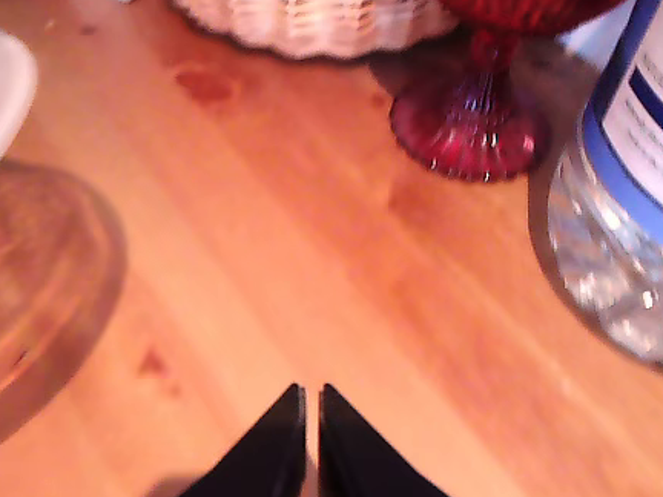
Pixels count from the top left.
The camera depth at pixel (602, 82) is 28.4 centimetres.
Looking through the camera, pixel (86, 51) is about 43.3 centimetres away.
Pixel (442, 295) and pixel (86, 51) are 27.1 centimetres apart.
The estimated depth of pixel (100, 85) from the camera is 41.4 centimetres.
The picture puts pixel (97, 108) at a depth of 40.2 centimetres.
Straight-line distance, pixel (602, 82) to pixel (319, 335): 15.8 centimetres.
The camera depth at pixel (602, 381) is 31.5 centimetres.
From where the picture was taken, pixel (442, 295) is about 33.7 centimetres away.
